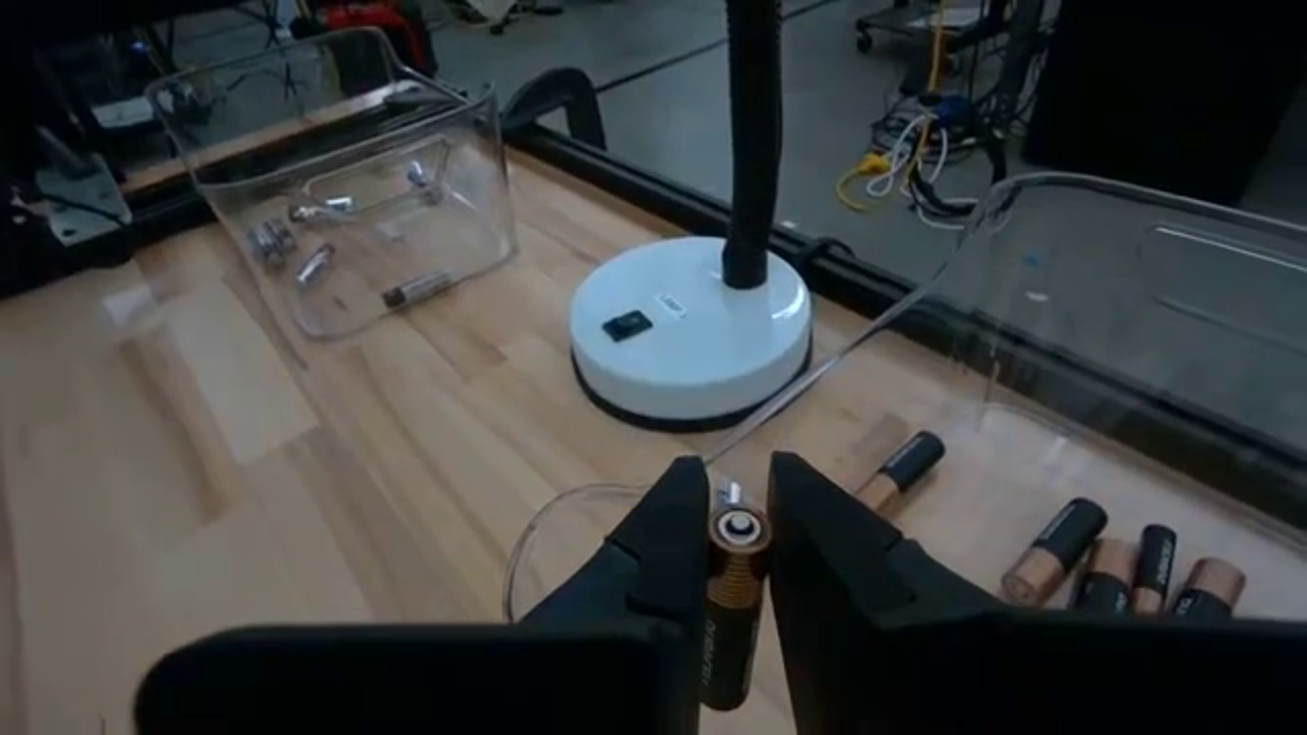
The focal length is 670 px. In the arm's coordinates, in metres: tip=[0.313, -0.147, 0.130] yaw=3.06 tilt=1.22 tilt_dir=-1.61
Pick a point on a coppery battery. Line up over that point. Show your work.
Coppery battery: at (738, 523)
Going straight down, the gripper lands: below the image
Offset right in the image ≈ 0.002 m
Offset up in the image ≈ -0.013 m, ignoring height (the point only appears above the landing spot because of the viewpoint)
Image right, in the arm's axes = (cos(yaw), sin(yaw)) = (cos(3.06), sin(3.06)) = (-0.997, 0.082)
Image up, in the arm's axes = (-sin(yaw), cos(yaw)) = (-0.082, -0.997)
Move = offset right × image right + offset up × image up = 0.002 × (-0.997, 0.082) + (-0.013) × (-0.082, -0.997) = (-0.001, 0.013) m
Goal = tip + move = (0.313, -0.147) + (-0.001, 0.013) = (0.312, -0.134) m
Length of the move = √((-0.001)² + 0.013²) = 0.013 m
Lined up already (within 0.02 m)? 0.013 < 0.02, so yes
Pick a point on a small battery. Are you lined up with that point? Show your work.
Small battery: at (1214, 584)
Going straight down, the gripper lands: below the image
Offset right in the image ≈ 0.160 m
Offset up in the image ≈ 0.048 m
Image right, in the arm's axes = (cos(yaw), sin(yaw)) = (cos(3.06), sin(3.06)) = (-0.997, 0.082)
Image up, in the arm's axes = (-sin(yaw), cos(yaw)) = (-0.082, -0.997)
Move = offset right × image right + offset up × image up = 0.160 × (-0.997, 0.082) + 0.048 × (-0.082, -0.997) = (-0.163, -0.035) m
Goal = tip + move = (0.313, -0.147) + (-0.163, -0.035) = (0.150, -0.182) m
Length of the move = √((-0.163)² + (-0.035)²) = 0.167 m
Lined up (within 0.02 m)? 0.167 ≥ 0.02, so no
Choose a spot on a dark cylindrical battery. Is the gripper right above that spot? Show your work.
Dark cylindrical battery: at (1154, 562)
Going straight down, the gripper lands: below the image
Offset right in the image ≈ 0.145 m
Offset up in the image ≈ 0.057 m
Image right, in the arm's axes = (cos(yaw), sin(yaw)) = (cos(3.06), sin(3.06)) = (-0.997, 0.082)
Image up, in the arm's axes = (-sin(yaw), cos(yaw)) = (-0.082, -0.997)
Move = offset right × image right + offset up × image up = 0.145 × (-0.997, 0.082) + 0.057 × (-0.082, -0.997) = (-0.149, -0.045) m
Goal = tip + move = (0.313, -0.147) + (-0.149, -0.045) = (0.164, -0.192) m
Length of the move = √((-0.149)² + (-0.045)²) = 0.156 m
Lined up (within 0.02 m)? 0.156 ≥ 0.02, so no
